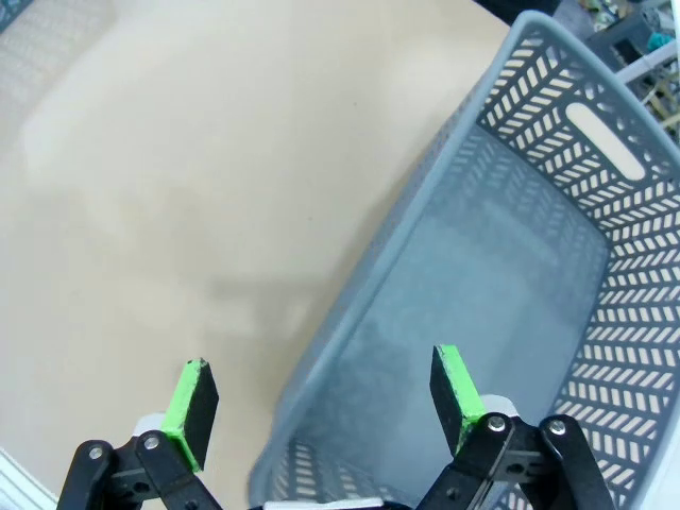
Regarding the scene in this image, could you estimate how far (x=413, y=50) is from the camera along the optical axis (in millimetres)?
301

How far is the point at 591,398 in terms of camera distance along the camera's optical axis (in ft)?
0.790

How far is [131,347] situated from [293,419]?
16.5 centimetres

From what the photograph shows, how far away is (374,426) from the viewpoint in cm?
24.9

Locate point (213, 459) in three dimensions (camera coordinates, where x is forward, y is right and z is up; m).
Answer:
(0.231, -0.086, -0.134)

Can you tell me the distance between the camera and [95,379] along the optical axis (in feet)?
0.732

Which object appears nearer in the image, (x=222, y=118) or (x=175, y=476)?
(x=175, y=476)

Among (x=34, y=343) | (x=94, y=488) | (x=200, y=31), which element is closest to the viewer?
(x=94, y=488)

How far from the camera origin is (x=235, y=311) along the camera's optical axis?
9.76 inches

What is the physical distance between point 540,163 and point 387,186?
0.139 metres

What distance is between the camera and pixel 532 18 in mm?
174

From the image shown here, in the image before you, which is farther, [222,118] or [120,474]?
[222,118]

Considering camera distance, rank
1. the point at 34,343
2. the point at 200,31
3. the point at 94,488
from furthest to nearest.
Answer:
the point at 200,31 → the point at 34,343 → the point at 94,488

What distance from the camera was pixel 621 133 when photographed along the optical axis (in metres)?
0.210

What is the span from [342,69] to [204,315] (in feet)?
0.707

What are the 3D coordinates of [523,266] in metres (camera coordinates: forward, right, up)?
(0.286, 0.147, -0.002)

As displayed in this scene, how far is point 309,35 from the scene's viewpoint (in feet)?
0.933

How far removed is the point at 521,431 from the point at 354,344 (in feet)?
0.556

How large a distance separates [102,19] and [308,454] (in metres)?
0.396

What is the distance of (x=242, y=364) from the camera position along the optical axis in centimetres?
24.4

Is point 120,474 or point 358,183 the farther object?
point 358,183

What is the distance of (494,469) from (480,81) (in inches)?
6.50

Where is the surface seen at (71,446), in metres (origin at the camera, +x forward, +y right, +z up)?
(0.211, -0.196, -0.134)
